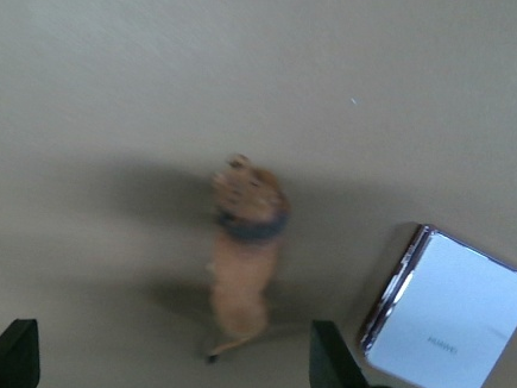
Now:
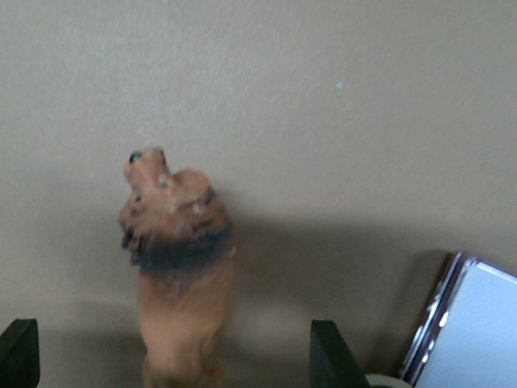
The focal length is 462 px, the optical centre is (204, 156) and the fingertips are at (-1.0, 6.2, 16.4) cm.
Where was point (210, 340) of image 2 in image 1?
[265, 285]
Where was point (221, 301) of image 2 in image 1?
[275, 258]
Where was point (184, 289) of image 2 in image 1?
[256, 251]
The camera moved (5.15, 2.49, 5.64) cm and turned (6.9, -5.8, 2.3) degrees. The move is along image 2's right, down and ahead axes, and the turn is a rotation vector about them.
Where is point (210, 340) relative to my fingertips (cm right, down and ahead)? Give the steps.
Match in image 1: (265, 285)
Lens distortion: small
Without the rotation = (265, 285) rotated by (-6.9, 5.8, -2.3) degrees = (324, 347)
Disparity in x = 324 - 210 = 114 px
Pixels from centre = 324 - 204 = 120 px
Depth = (focal length × move right - pixels from centre × move ahead) / disparity = (462 × 5.15 - 120 × 5.64) / 114 = (2379.3 - 676.8) / 114 = 1702.5 / 114 = 14.9 cm
Right of the camera = (x - centre x) × depth / focal length = (210 - 204) × 14.9 / 462 = 0.2 cm
Down from the camera = (y - centre y) × depth / focal length = (340 - 156) × 14.9 / 462 = 5.9 cm
From the fingertips = (right, down, depth) - fingertips = (0.2, 5.9, 14.9) - (-1.0, 6.2, 16.4) = (1.2, -0.3, -1.5) cm
Would the fingertips close on that exact spot? yes
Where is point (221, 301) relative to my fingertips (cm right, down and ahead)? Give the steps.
Match in image 1: (275, 258)
Lens distortion: small
Without the rotation = (275, 258) rotated by (-6.9, 5.8, -2.3) degrees = (333, 317)
Disparity in x = 333 - 221 = 112 px
Pixels from centre = 333 - 204 = 129 px
Depth = (focal length × move right - pixels from centre × move ahead) / disparity = (462 × 5.15 - 129 × 5.64) / 112 = (2379.3 - 727.56) / 112 = 1651.74 / 112 = 14.7 cm
Right of the camera = (x - centre x) × depth / focal length = (221 - 204) × 14.7 / 462 = 0.5 cm
Down from the camera = (y - centre y) × depth / focal length = (301 - 156) × 14.7 / 462 = 4.6 cm
From the fingertips = (right, down, depth) - fingertips = (0.5, 4.6, 14.7) - (-1.0, 6.2, 16.4) = (1.5, -1.6, -1.7) cm
Would the fingertips close on that exact spot? maybe
